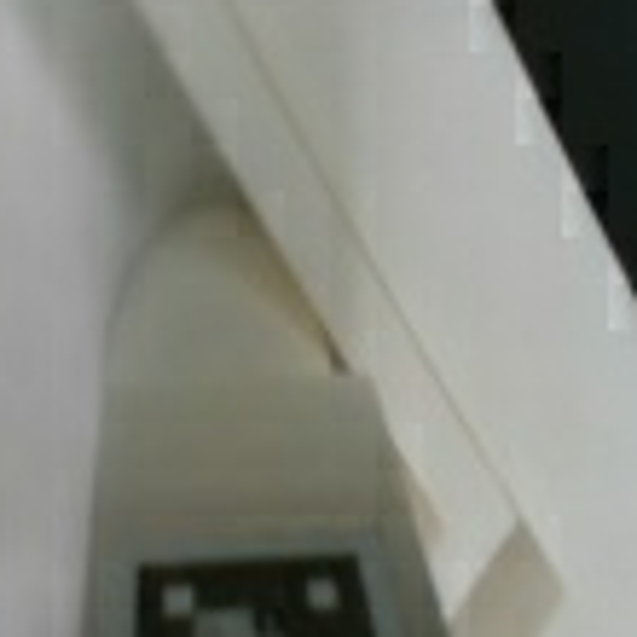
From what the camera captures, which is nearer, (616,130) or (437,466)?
(437,466)

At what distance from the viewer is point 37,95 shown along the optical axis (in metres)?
0.120

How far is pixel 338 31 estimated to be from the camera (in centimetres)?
10.1

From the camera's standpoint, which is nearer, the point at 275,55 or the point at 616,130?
the point at 275,55

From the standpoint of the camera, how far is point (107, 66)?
0.121 meters

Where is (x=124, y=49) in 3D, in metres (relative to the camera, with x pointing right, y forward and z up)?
(-0.026, 0.121, 0.021)

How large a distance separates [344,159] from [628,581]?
5.2cm

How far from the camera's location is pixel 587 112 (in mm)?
141

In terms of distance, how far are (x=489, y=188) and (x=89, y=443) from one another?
0.201ft

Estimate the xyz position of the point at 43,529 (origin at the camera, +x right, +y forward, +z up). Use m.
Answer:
(-0.041, 0.134, -0.018)

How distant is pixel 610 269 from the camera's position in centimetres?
11.5

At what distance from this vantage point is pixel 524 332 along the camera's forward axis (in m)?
0.114

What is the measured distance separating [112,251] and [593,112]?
71mm

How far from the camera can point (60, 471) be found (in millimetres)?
133

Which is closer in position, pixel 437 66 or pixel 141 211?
pixel 437 66

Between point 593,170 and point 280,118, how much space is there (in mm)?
61

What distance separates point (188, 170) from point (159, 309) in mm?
14

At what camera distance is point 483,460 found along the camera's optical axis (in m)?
0.117

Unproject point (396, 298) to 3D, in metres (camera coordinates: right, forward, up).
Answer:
(0.009, 0.110, 0.001)

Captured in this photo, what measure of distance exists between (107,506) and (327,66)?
39 mm

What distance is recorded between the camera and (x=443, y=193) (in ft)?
0.354
